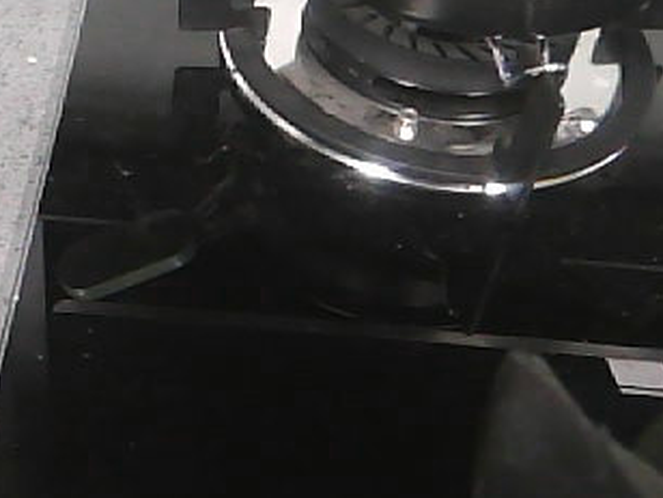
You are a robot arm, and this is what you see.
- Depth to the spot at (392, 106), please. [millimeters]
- roughly 400 mm
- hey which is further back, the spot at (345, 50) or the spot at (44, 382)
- the spot at (345, 50)
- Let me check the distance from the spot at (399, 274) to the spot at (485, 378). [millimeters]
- roughly 47 mm
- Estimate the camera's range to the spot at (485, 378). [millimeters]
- roughly 334 mm
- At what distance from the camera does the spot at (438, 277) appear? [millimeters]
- roughly 361 mm
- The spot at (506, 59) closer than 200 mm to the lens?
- no
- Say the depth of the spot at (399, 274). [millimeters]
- roughly 359 mm
